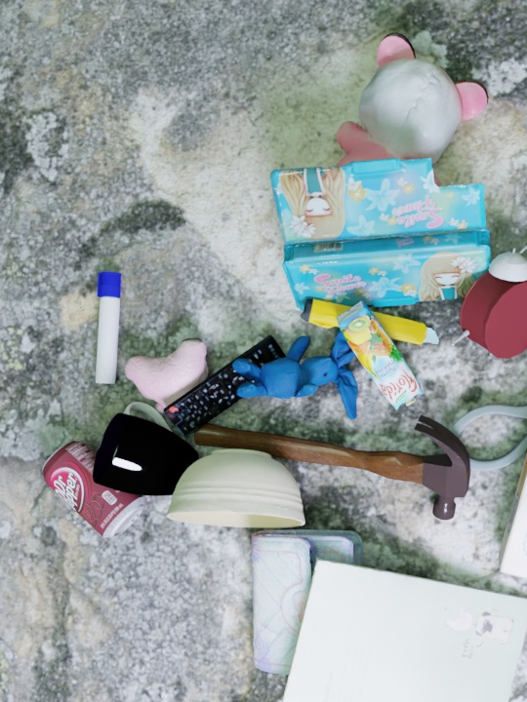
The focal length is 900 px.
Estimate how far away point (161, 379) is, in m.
1.020
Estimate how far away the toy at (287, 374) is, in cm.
100.9
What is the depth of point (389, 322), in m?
1.012
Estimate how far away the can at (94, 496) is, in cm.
104.6
